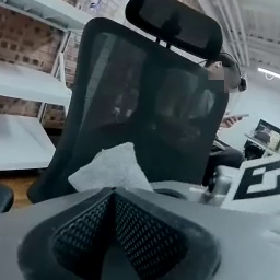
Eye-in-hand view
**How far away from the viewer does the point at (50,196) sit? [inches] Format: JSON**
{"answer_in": 14.4}

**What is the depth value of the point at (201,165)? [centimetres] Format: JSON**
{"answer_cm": 52.1}

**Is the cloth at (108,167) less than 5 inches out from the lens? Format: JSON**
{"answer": false}

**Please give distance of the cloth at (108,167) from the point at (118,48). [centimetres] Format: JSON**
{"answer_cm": 36.4}

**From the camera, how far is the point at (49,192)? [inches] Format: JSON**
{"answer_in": 14.2}

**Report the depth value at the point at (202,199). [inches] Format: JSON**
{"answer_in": 5.7}

